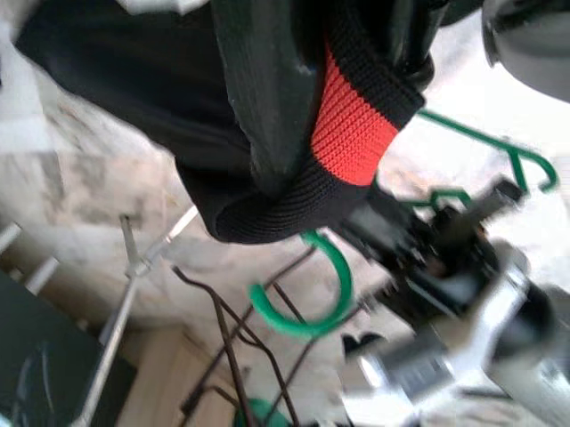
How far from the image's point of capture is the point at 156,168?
1048 millimetres

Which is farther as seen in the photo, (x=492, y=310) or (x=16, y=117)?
(x=16, y=117)

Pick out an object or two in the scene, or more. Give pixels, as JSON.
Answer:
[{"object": "red-banded collar", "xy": [356, 111]}]

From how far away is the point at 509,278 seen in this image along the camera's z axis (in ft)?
0.601

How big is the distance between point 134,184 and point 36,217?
437 millimetres

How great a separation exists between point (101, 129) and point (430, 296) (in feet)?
3.387

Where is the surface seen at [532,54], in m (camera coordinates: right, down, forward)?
(0.221, -0.148, 0.315)

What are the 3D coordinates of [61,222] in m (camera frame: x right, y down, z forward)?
(-0.783, 0.010, 1.234)

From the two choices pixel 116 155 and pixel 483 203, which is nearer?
pixel 483 203

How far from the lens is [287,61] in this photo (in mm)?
74

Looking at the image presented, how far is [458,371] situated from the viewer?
167 millimetres

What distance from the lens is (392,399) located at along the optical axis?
166mm

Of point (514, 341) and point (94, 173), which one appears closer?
point (514, 341)

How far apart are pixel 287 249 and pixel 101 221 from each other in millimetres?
645

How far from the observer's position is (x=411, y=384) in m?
0.167

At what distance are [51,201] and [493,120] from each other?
1355 millimetres

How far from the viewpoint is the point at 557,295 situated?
19.8cm

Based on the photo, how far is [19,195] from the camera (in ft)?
3.827
